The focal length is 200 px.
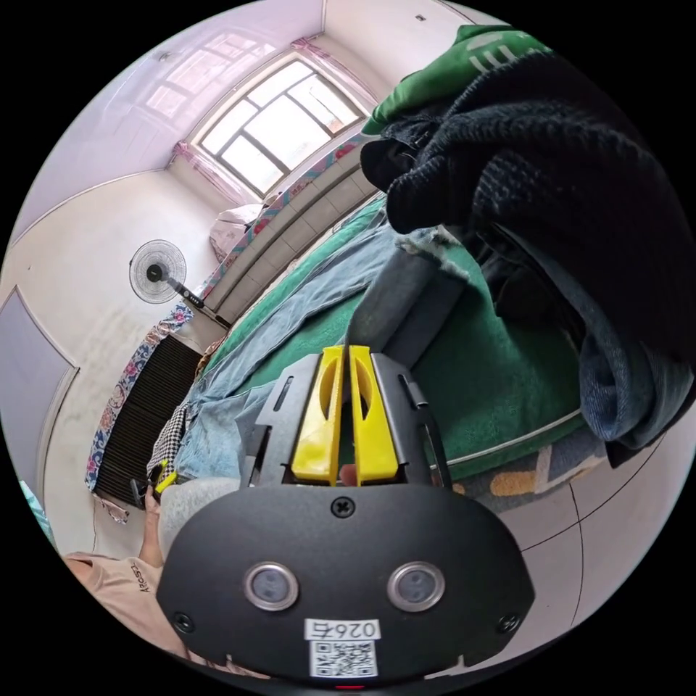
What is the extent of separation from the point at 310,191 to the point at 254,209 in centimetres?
206.7

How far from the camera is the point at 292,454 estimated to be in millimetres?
64

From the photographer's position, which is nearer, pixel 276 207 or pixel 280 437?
pixel 280 437

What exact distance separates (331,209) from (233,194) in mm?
2763

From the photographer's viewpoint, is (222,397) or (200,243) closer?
(222,397)

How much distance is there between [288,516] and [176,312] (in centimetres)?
240.7

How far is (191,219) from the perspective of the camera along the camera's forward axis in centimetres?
222.5

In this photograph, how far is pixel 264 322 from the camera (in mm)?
672

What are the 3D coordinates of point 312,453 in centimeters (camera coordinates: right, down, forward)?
(-1.3, 3.5, 6.5)

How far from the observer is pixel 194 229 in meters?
2.264

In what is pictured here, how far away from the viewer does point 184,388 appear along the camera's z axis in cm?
140.8

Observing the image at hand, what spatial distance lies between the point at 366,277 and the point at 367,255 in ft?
0.320

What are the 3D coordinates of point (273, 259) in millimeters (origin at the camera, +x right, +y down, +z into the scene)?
(-694, -849, 1669)

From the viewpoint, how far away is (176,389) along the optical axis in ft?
4.413

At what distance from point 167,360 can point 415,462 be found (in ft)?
6.848

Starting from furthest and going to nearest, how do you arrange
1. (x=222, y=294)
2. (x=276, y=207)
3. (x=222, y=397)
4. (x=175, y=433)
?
(x=222, y=294) → (x=276, y=207) → (x=175, y=433) → (x=222, y=397)

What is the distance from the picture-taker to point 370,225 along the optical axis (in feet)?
1.868

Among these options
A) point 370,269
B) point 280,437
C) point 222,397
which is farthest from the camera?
point 222,397

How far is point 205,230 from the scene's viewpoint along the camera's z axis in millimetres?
2435

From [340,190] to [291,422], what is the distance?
1.776m

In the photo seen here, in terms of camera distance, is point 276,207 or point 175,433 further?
point 276,207

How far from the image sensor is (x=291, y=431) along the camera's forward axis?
71mm

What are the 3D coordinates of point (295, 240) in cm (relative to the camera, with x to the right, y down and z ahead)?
(-46.9, -97.1, 156.5)
